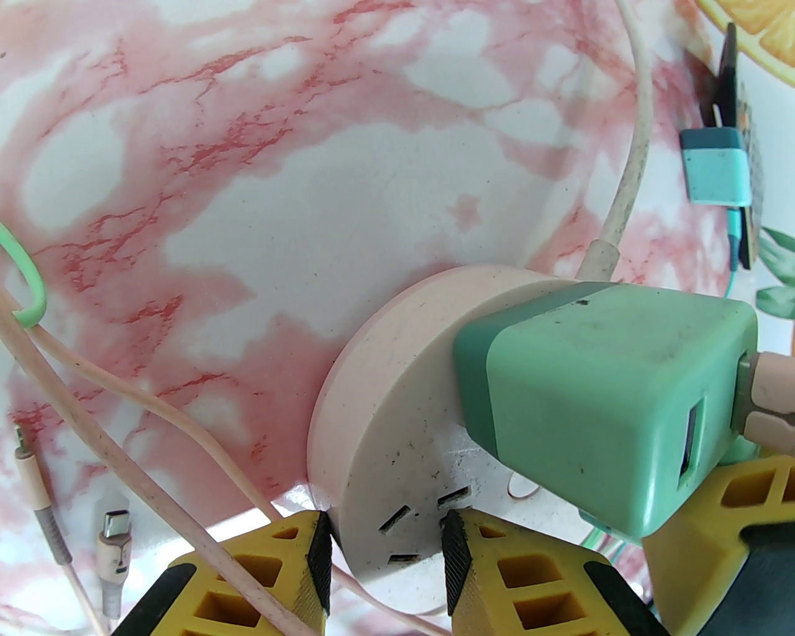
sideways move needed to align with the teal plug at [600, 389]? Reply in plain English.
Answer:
Relative to the jaws, the side-to-side position of the teal plug at [600, 389] is 3.2 centimetres to the right.
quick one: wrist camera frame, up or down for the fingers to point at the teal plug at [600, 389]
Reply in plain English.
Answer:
To line up on the teal plug at [600, 389], the camera view shows the gripper should go up.
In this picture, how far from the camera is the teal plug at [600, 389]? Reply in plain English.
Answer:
The distance between the lens and the teal plug at [600, 389] is 4.8 centimetres.
